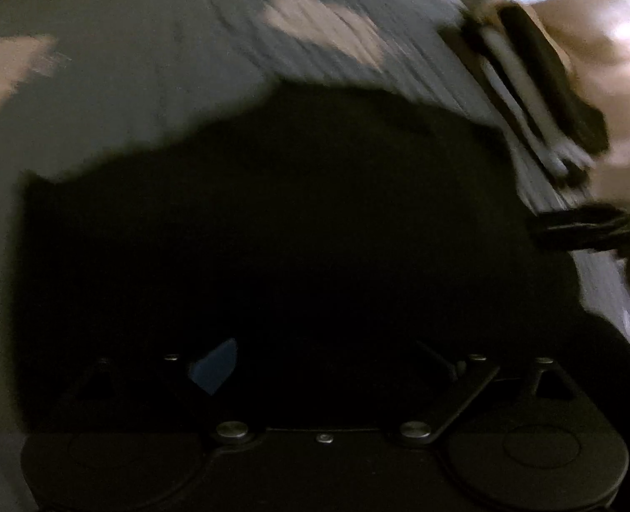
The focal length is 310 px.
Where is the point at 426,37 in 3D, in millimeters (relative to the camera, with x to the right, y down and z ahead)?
(230, -463, 506)

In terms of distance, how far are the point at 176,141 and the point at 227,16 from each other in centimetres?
26.2

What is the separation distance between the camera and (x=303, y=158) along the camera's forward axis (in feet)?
0.885

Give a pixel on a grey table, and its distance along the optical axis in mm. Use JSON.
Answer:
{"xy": [129, 107], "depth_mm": 237}

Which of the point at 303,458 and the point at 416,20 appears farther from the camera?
the point at 416,20

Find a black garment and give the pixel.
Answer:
(300, 223)

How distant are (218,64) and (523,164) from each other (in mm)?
497

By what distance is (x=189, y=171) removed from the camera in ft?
0.765

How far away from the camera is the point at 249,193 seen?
0.243 meters

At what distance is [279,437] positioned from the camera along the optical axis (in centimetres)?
6.0

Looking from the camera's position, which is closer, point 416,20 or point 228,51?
point 228,51

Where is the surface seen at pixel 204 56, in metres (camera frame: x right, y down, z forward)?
(-0.129, -0.230, 0.289)

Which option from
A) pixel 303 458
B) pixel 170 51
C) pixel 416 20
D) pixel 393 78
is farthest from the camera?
pixel 416 20

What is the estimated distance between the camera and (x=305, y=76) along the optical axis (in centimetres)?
32.4

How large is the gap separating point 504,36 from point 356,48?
37.3cm

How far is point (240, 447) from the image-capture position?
0.056 metres

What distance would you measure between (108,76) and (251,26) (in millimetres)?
206

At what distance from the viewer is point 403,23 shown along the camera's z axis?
502 mm

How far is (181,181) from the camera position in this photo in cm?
22.8
